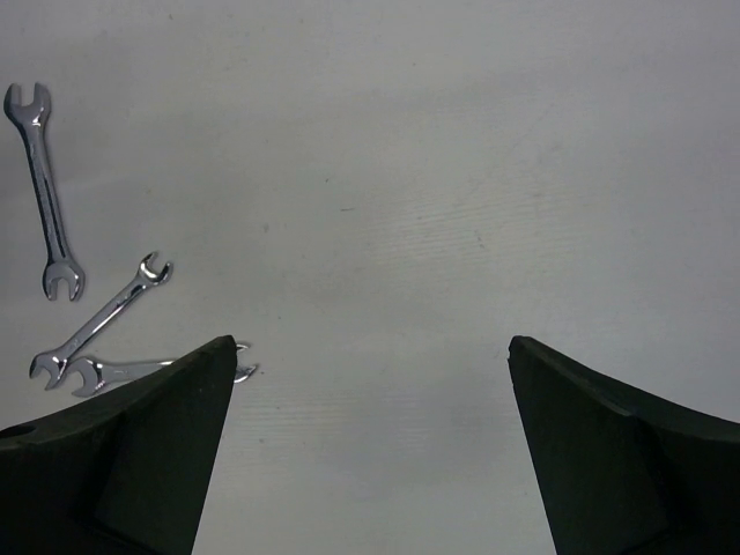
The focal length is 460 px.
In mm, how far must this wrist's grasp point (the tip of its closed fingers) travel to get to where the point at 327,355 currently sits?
184

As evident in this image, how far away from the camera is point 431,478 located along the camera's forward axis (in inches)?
12.38

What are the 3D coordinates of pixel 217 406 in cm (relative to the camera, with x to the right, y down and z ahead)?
(-4.7, 3.7, 13.5)

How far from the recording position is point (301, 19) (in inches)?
13.27

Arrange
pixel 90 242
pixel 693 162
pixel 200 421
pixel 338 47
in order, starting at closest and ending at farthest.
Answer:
1. pixel 200 421
2. pixel 693 162
3. pixel 338 47
4. pixel 90 242

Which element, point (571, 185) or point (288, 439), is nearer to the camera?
point (571, 185)

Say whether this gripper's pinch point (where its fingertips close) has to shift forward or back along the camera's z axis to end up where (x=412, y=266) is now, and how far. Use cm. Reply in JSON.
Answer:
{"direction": "forward", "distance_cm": 17.1}

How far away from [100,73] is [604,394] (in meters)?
0.42

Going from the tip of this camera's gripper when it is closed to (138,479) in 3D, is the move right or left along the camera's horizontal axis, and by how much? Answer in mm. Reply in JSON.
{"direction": "left", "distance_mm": 45}

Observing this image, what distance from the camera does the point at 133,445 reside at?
8.8 centimetres

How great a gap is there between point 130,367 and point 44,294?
95 millimetres

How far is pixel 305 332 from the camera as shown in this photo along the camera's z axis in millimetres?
329

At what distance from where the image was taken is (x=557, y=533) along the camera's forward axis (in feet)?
0.37

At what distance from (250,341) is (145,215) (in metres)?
0.13

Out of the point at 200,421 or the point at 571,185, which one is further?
the point at 571,185

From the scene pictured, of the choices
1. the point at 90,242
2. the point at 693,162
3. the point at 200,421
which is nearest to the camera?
the point at 200,421

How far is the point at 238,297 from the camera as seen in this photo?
0.34 meters

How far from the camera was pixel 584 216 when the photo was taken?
30.5 cm

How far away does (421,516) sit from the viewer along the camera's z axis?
0.32m

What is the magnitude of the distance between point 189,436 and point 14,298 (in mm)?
352

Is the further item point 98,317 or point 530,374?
point 98,317

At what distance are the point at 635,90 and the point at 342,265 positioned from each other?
0.23 m

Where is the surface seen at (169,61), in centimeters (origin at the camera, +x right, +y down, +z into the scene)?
(-16.1, -17.0, 35.1)

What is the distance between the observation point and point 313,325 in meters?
0.33

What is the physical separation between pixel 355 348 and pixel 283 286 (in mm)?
69

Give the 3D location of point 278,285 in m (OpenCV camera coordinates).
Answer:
(-0.071, 0.003, 0.333)

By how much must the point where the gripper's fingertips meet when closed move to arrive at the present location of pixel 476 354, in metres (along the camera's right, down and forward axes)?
(0.072, 0.027, 0.163)
